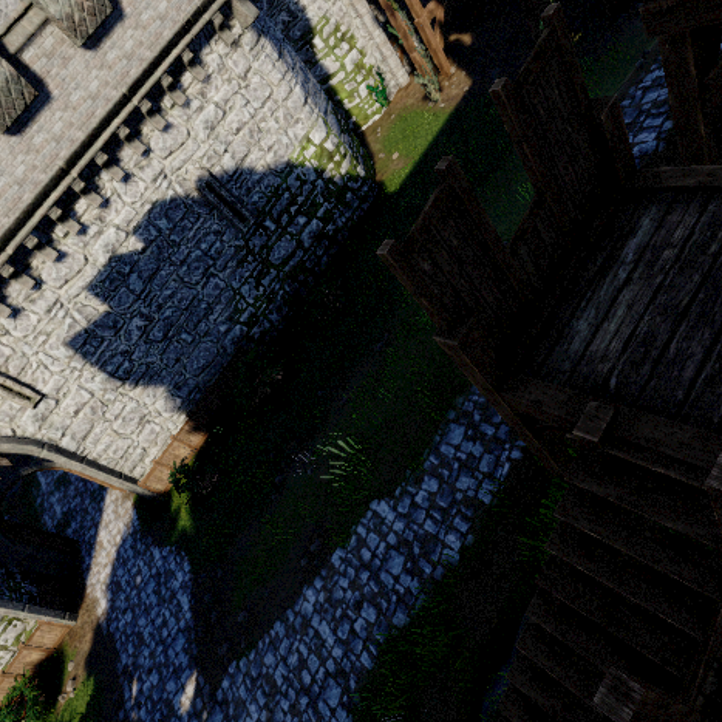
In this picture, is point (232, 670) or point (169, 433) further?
point (169, 433)

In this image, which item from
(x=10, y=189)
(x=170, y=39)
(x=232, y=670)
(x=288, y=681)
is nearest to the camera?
(x=288, y=681)

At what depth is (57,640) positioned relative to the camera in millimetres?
16831

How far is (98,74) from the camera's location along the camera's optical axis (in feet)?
45.7

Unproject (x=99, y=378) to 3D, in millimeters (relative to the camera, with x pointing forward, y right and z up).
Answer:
(16021, -8271, -609)

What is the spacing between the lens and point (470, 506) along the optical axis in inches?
348

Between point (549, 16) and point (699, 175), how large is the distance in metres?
2.40

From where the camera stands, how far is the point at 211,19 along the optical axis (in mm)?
15370

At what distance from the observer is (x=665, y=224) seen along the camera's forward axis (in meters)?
5.45

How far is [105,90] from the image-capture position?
14.1m

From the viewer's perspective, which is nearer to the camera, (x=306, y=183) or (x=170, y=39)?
(x=170, y=39)

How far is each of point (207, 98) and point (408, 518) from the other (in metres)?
14.2

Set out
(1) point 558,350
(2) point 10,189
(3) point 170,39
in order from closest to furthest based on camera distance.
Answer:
1. (1) point 558,350
2. (2) point 10,189
3. (3) point 170,39

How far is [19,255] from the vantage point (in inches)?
557

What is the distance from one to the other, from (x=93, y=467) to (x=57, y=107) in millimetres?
10451

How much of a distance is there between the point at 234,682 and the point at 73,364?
406 inches

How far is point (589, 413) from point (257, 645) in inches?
412

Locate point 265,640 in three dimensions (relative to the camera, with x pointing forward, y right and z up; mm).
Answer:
(11342, -2241, -6607)

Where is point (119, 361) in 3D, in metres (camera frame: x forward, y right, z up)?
(16.27, -7.75, -0.07)

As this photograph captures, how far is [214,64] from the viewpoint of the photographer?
16043mm

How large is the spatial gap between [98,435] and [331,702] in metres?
11.4

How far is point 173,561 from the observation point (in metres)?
15.6

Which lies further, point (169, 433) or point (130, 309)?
point (169, 433)
